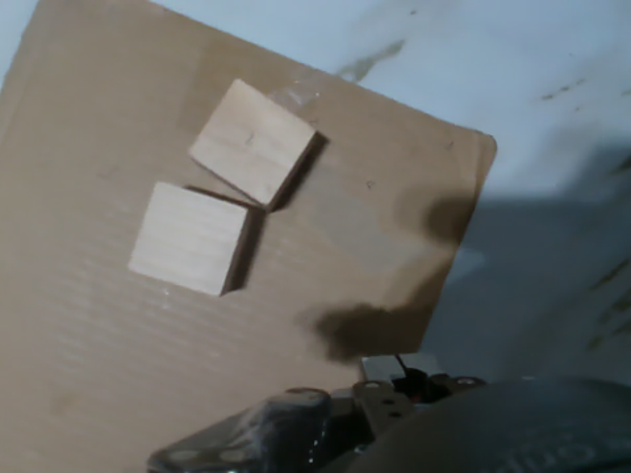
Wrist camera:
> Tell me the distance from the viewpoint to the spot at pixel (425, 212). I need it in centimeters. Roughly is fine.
roughly 36 cm
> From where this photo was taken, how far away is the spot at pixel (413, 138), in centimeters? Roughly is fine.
roughly 36 cm
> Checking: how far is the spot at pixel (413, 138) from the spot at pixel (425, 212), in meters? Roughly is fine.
roughly 0.04 m
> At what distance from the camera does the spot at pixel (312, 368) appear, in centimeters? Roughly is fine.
roughly 35 cm
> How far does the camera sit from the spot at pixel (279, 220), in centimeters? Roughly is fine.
roughly 35 cm
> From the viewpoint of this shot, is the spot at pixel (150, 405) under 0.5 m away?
yes
